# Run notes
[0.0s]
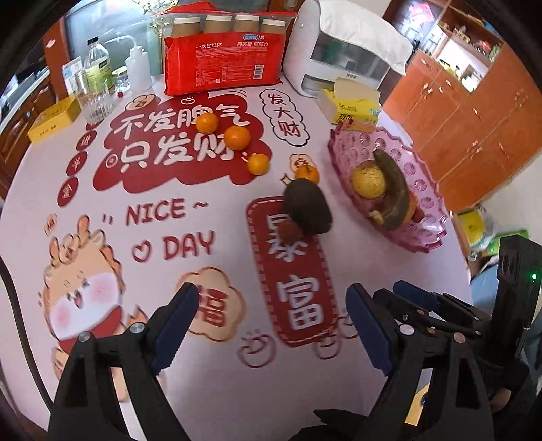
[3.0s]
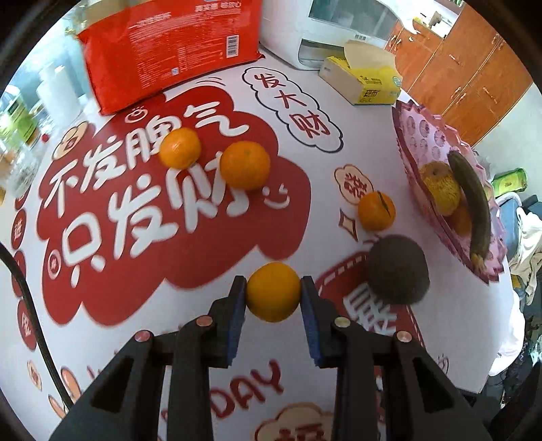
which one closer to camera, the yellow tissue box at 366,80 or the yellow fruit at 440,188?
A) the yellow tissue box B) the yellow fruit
B) the yellow fruit
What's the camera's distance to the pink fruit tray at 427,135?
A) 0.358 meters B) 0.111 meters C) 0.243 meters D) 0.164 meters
C) 0.243 meters
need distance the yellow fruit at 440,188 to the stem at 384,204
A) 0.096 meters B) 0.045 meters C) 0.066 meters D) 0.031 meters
A) 0.096 meters
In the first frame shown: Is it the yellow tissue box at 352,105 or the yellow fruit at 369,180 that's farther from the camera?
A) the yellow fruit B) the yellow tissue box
B) the yellow tissue box
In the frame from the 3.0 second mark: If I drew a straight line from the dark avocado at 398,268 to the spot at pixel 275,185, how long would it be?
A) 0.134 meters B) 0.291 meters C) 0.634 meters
A) 0.134 meters
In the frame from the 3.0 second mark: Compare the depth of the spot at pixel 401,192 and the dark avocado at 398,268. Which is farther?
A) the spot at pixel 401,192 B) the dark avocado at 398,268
A) the spot at pixel 401,192
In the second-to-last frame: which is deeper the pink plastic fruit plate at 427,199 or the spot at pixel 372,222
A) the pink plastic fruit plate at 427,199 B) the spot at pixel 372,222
A) the pink plastic fruit plate at 427,199
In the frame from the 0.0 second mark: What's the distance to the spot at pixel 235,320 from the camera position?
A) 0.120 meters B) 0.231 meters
B) 0.231 meters
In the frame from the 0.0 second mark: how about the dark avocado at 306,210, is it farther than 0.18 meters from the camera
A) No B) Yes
B) Yes
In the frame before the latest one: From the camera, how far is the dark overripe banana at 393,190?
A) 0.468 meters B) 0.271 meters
B) 0.271 meters
